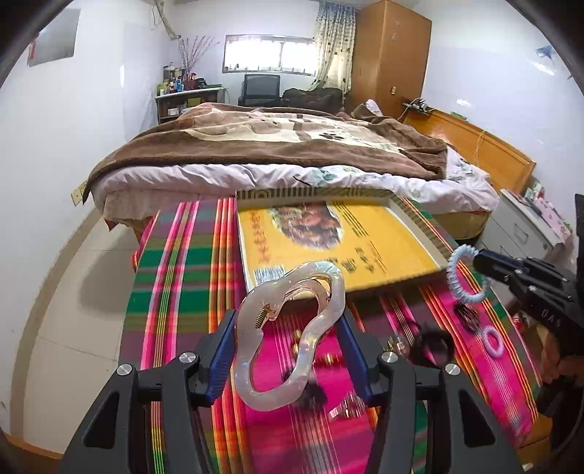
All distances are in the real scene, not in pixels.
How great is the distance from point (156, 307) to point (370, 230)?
34.6 centimetres

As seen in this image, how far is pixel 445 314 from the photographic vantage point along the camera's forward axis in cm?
25.5

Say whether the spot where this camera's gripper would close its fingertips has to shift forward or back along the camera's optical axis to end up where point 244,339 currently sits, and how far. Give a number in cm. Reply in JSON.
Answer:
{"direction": "back", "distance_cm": 2.7}

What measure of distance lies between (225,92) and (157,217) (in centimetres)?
259.5

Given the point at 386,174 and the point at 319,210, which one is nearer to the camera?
the point at 319,210

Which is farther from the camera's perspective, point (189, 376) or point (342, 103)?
point (342, 103)

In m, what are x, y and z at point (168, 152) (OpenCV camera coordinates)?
(-0.410, -0.347, 0.622)

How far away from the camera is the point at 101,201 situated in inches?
21.58

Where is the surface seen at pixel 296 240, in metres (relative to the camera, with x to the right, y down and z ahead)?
(0.010, -0.021, 0.330)

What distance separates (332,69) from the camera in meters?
1.972

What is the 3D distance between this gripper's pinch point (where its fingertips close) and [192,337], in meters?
0.138

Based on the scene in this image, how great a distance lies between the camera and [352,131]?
1282 mm

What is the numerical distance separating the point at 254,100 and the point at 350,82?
3.820ft

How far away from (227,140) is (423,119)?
73.21 inches

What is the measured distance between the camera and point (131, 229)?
1.089m

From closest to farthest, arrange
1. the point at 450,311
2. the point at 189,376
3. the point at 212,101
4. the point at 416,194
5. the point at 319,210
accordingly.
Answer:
the point at 189,376 → the point at 450,311 → the point at 319,210 → the point at 416,194 → the point at 212,101

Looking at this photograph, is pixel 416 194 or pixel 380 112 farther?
pixel 380 112

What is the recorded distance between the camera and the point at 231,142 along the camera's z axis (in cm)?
79.4

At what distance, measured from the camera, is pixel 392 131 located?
138.7 cm

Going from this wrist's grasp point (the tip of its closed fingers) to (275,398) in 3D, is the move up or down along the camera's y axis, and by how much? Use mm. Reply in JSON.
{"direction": "down", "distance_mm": 32}

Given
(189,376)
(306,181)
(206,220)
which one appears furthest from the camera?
(306,181)

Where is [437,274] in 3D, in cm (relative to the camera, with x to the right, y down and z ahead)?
(22.0, 2.8, 28.1)

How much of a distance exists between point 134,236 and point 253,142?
0.849 meters

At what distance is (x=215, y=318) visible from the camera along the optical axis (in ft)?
0.752

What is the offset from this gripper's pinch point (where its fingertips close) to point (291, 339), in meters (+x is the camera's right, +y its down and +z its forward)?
(0.002, 0.053, 0.091)

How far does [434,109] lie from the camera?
4.516 ft

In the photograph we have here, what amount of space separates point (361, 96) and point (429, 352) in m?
2.525
